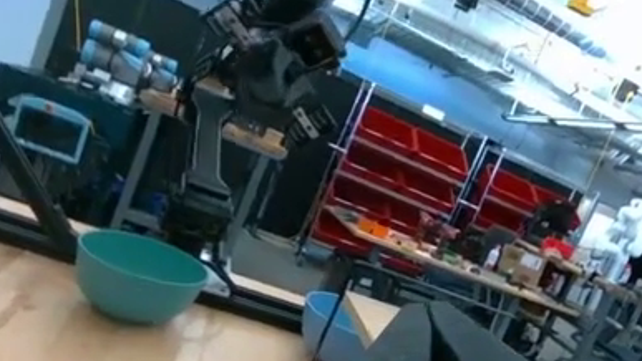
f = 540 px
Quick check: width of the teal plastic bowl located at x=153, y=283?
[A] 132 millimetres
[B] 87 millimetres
[A]
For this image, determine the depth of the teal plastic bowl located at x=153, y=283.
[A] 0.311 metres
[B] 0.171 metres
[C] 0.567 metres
[C]
